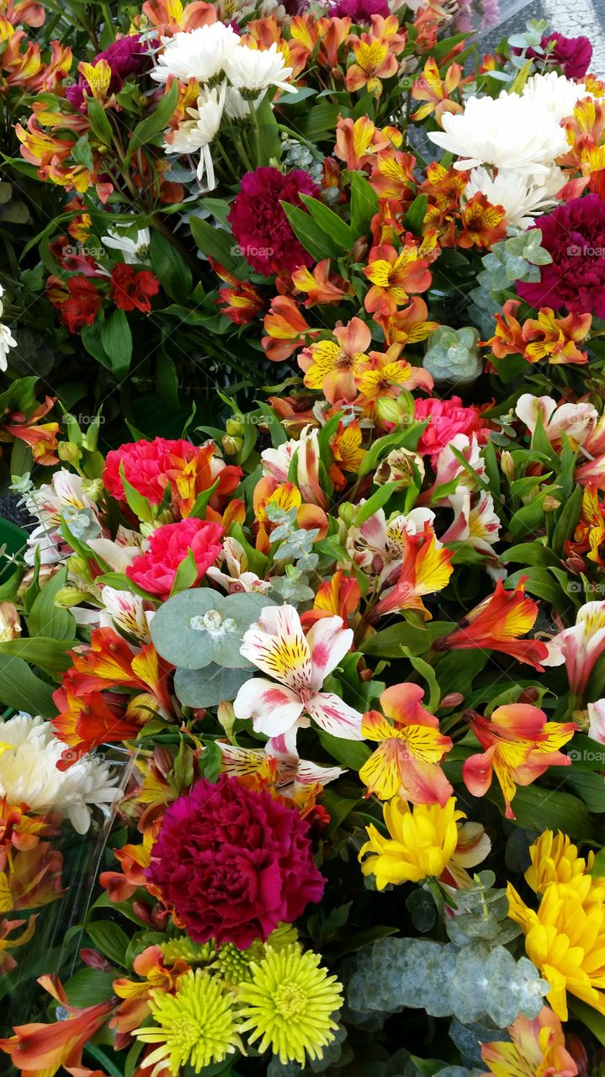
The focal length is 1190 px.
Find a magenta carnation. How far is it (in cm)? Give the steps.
Location: (234, 862)
Opposite edges: (165, 815), (300, 910)
Apparent span = √((300 − 165)² + (910 − 815)²) = 165 px
Actual span ≈ 6.9 cm
Distance = focal length × actual span / apparent span = 1190 × 6.9 / 165 = 49.8 cm
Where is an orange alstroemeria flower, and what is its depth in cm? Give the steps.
Location: (405, 749)
Opposite edges: (393, 685), (416, 803)
Apparent span = √((416 − 393)² + (803 − 685)²) = 120 px
Actual span ≈ 5.1 cm
Distance = focal length × actual span / apparent span = 1190 × 5.1 / 120 = 50.6 cm
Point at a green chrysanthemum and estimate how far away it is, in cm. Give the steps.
Location: (291, 1004)
Opposite edges: (283, 948), (300, 1064)
Apparent span = √((300 − 283)² + (1064 − 948)²) = 117 px
Actual span ≈ 4.8 cm
Distance = focal length × actual span / apparent span = 1190 × 4.8 / 117 = 48.8 cm
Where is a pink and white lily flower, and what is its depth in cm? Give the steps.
Location: (295, 676)
Opposite edges: (276, 607), (309, 724)
Apparent span = √((309 − 276)² + (724 − 607)²) = 122 px
Actual span ≈ 5.4 cm
Distance = focal length × actual span / apparent span = 1190 × 5.4 / 122 = 52.7 cm
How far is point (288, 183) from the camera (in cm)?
82.8
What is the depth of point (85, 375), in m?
1.137
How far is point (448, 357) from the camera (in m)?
0.768
